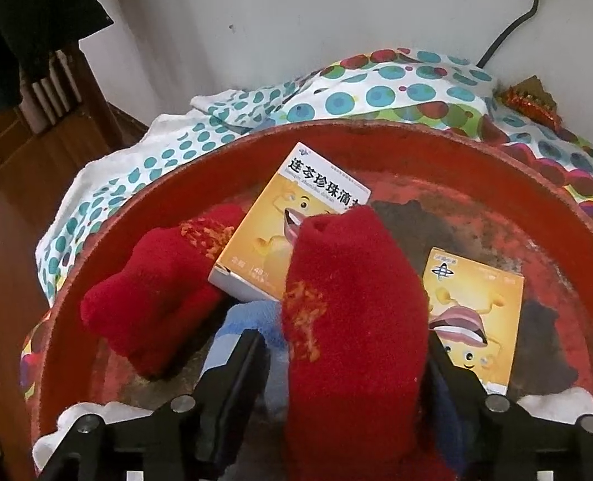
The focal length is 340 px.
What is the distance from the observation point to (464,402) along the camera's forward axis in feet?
0.229

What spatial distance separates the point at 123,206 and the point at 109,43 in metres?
1.295

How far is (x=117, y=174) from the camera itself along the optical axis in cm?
50.8

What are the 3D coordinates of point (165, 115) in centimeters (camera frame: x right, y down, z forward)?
(-24.1, -22.3, 55.6)

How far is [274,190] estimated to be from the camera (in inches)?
6.40

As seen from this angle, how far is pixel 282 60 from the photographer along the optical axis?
49.8cm

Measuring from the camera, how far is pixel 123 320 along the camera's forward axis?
134 millimetres

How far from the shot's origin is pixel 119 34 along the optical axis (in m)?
0.903

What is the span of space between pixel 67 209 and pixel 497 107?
1.986 feet

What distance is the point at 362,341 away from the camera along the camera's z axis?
0.083 m

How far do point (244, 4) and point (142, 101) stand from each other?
0.867 meters

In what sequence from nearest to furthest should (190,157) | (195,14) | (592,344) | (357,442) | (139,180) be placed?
(357,442) → (592,344) → (139,180) → (190,157) → (195,14)

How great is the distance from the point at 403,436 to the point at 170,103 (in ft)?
3.551

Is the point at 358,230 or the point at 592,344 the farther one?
the point at 592,344

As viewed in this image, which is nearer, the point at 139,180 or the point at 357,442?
the point at 357,442

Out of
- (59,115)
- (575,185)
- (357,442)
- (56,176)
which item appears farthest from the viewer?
(59,115)

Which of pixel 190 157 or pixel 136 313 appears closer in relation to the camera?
pixel 136 313

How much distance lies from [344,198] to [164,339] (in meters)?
0.114

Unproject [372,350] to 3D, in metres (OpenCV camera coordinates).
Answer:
(0.019, 0.028, 0.082)

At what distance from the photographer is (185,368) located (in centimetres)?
16.4

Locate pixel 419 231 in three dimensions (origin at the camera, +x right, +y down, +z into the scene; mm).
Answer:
(74, -6, 196)

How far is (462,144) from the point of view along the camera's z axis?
18.9 centimetres

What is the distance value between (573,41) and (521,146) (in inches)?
5.00
